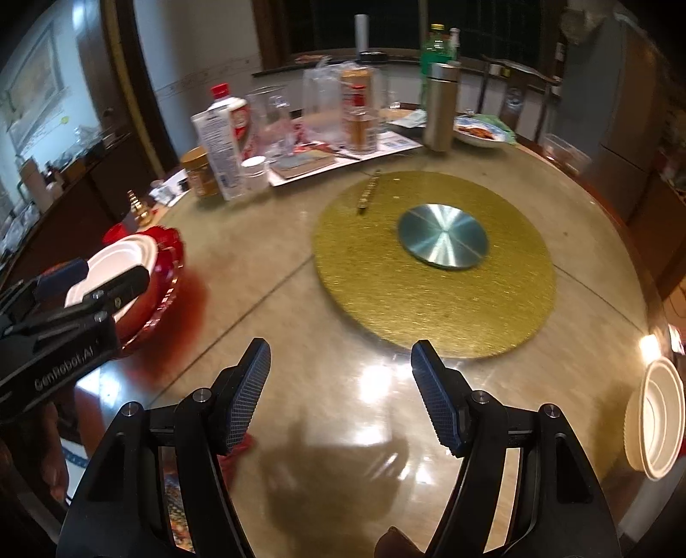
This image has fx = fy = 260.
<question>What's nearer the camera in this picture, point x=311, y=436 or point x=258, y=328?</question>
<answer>point x=311, y=436</answer>
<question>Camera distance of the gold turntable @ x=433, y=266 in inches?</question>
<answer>11.4</answer>
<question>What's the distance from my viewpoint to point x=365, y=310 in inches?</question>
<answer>10.3</answer>
